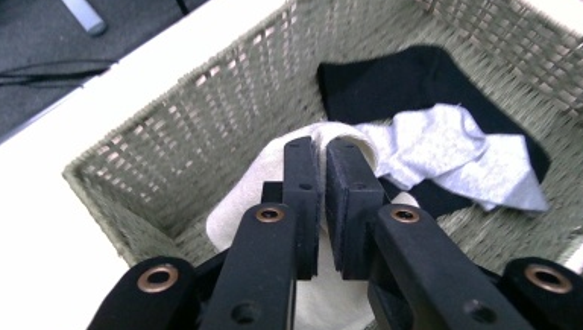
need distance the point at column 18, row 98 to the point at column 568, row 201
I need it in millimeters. I get 1476 mm.
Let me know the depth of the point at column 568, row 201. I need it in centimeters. About 29 cm.
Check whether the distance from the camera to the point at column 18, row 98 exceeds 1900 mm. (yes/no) no
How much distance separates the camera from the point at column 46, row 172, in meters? Approximately 0.34 m.
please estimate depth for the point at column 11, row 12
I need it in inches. I'd estimate 50 in.
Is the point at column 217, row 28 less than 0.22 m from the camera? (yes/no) no
